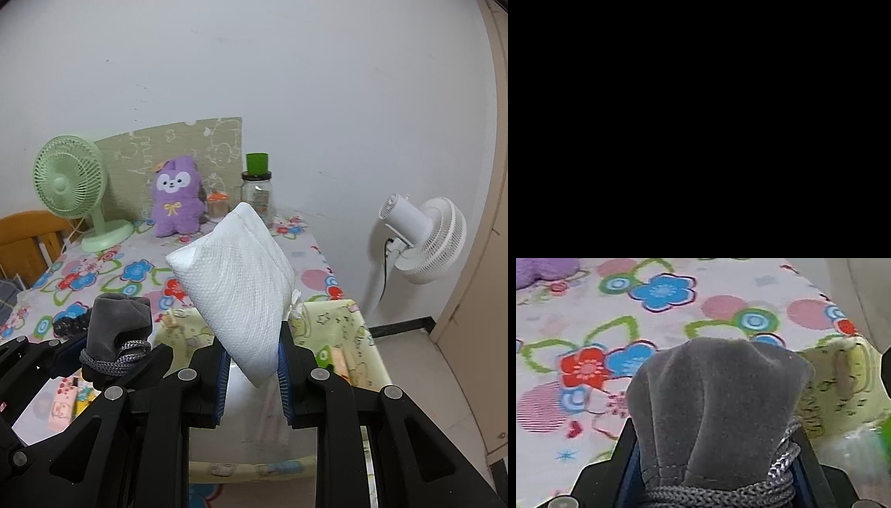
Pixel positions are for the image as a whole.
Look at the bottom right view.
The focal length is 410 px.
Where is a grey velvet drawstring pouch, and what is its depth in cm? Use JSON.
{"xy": [717, 425], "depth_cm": 8.4}
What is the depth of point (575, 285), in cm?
52.5
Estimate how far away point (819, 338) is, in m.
0.41
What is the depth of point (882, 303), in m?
0.11
